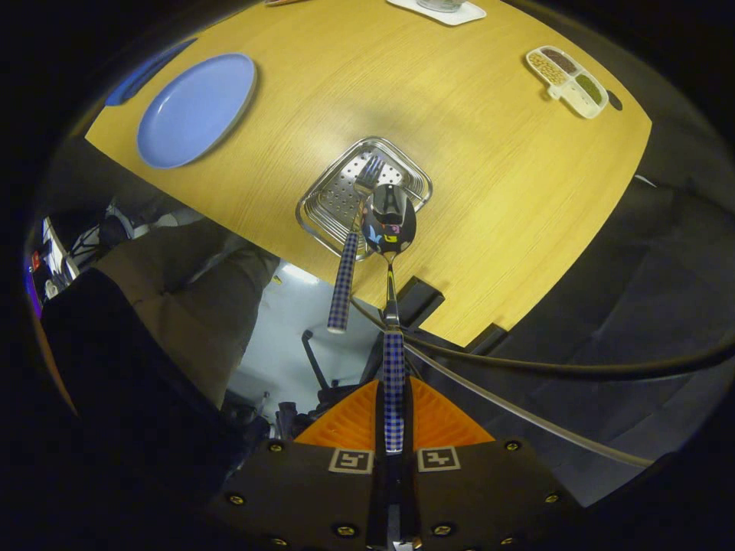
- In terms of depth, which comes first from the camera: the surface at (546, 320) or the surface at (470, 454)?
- the surface at (470, 454)
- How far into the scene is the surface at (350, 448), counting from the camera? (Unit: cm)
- 7.0 centimeters
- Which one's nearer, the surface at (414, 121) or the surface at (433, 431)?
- the surface at (433, 431)
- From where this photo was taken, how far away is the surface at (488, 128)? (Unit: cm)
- 22.9 centimeters
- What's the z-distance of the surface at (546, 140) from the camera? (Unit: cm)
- 22.4 centimeters
